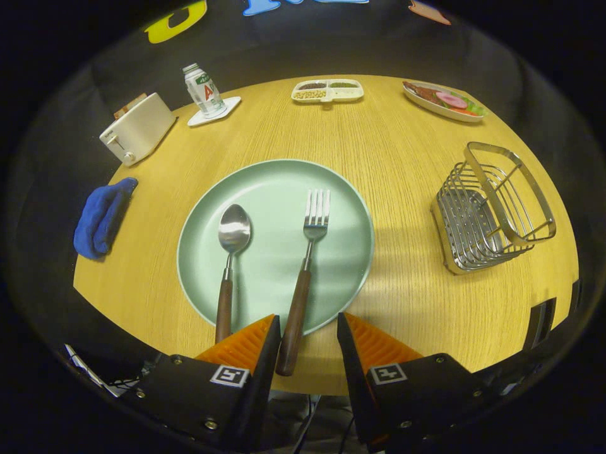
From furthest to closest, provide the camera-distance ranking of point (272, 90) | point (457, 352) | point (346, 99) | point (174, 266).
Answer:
point (272, 90) → point (346, 99) → point (174, 266) → point (457, 352)

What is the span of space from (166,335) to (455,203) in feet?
1.218

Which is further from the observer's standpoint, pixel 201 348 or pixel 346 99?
pixel 346 99

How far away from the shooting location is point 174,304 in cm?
20.3

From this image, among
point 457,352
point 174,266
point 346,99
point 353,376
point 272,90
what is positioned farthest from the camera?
point 272,90

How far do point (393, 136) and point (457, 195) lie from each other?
6.79 inches

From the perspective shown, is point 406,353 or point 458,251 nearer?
point 406,353

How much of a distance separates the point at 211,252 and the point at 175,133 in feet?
1.483

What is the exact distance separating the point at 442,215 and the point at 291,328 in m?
0.188

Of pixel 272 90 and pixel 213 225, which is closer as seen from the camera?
pixel 213 225

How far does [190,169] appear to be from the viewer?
0.323m

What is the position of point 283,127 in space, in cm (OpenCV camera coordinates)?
(-3.4, -20.2, 32.7)

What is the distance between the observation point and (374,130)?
28.4cm

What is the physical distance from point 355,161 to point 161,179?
0.359m

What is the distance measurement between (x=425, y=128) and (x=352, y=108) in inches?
5.67

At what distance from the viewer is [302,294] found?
16.3 centimetres

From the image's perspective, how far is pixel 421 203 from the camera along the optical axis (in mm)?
212

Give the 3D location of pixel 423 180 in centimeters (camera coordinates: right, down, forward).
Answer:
(15.2, -7.0, 22.6)

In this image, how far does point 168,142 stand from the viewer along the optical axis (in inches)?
16.14

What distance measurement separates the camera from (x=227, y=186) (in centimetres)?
24.7

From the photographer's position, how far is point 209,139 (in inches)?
14.26

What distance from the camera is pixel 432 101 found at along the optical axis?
27.1cm

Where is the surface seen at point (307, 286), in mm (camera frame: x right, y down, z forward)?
(3, 58, 170)
